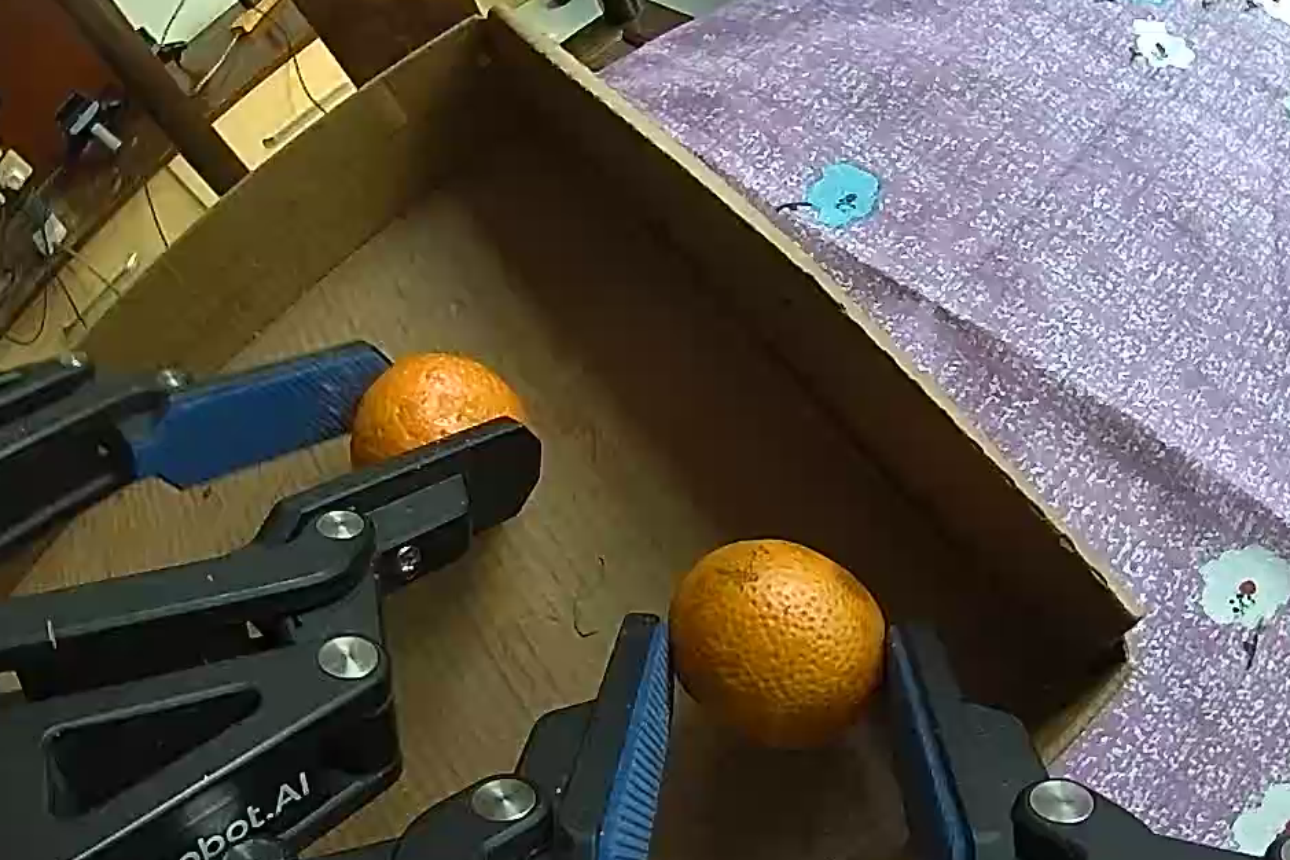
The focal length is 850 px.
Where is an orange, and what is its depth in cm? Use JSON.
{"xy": [776, 640], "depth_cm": 11.0}
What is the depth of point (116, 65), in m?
0.43
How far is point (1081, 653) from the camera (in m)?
0.12
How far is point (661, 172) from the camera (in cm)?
15.8
